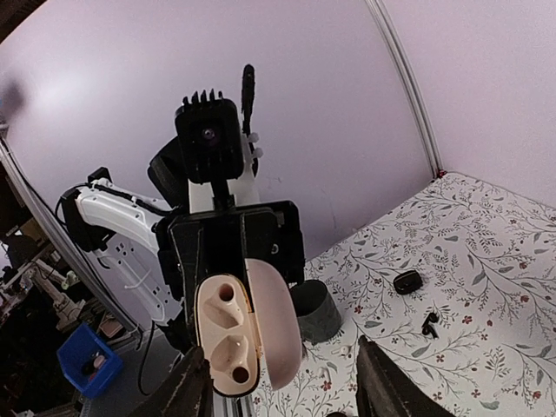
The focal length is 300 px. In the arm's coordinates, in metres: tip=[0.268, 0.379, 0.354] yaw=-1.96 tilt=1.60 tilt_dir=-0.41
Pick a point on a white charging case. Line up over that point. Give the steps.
White charging case: at (238, 330)
Going straight down, the gripper lands at: (282, 358)
Gap right in the image ~ -0.013 m
Gap up in the image ~ 0.010 m
Image right, in the arm's axes = (cos(yaw), sin(yaw)) = (cos(-1.96), sin(-1.96)) = (-0.379, -0.925)
Image up, in the arm's axes = (-sin(yaw), cos(yaw)) = (0.925, -0.379)
Move = gap right * image right + gap up * image up = -0.013 * (-0.379, -0.925) + 0.010 * (0.925, -0.379) = (0.014, 0.008) m
Target = tip + move = (0.268, 0.379) + (0.014, 0.008) = (0.282, 0.387) m
Length of the move = sqrt(0.014**2 + 0.008**2) = 0.016 m
Lined up before the move (within 0.02 m)? 0.016 < 0.02, so yes
